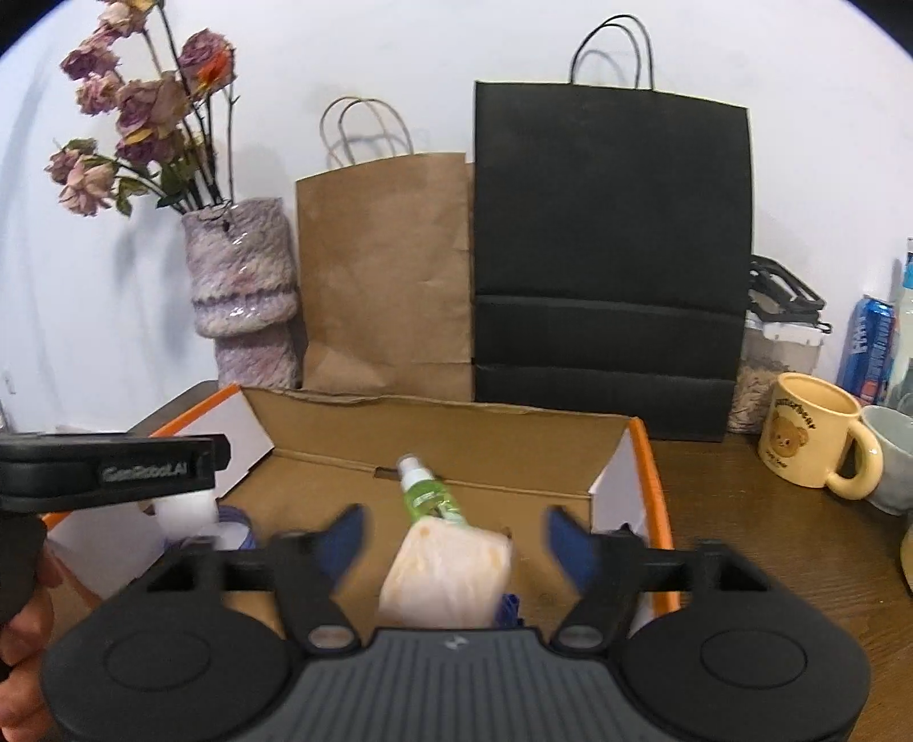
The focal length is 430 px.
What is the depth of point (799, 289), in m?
0.339
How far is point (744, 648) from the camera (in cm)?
4.5
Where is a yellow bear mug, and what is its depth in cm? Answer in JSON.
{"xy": [813, 421], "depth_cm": 26.5}
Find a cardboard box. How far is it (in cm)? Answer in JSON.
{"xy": [505, 462], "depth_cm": 30.4}
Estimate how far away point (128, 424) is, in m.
0.703
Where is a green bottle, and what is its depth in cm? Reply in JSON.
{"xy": [426, 495], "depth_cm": 26.4}
